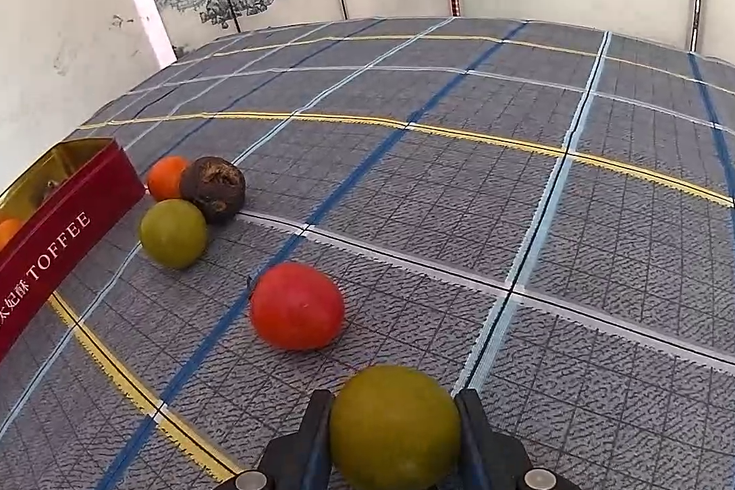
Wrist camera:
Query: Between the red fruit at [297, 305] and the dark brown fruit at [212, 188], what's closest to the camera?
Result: red fruit
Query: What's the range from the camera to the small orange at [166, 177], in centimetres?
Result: 21.0
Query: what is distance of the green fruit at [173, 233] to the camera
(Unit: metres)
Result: 0.180
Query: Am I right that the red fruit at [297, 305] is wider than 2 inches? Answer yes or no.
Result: no
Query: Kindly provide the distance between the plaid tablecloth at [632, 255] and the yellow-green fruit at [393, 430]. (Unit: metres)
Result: 0.129
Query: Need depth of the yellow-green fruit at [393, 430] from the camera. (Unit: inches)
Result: 3.8
